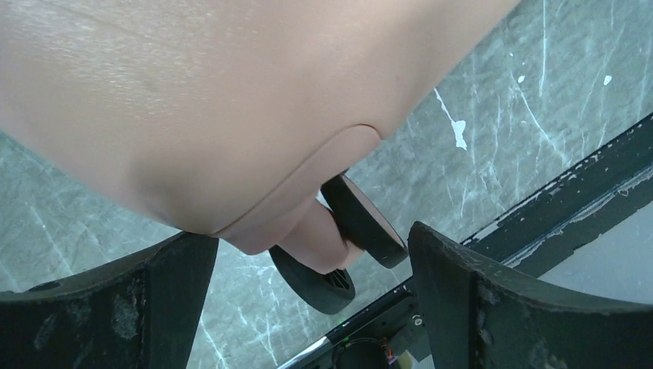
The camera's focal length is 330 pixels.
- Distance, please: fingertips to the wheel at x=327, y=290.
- approximately 3.6 centimetres
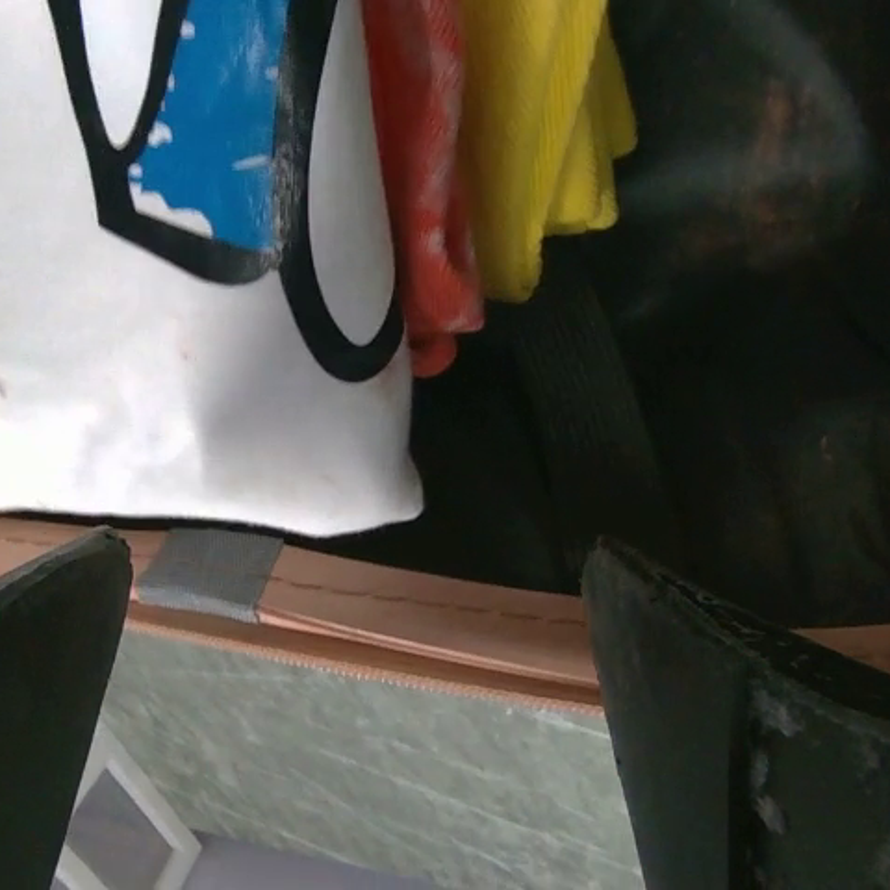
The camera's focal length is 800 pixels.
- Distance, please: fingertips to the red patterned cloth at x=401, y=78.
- approximately 7.9 centimetres
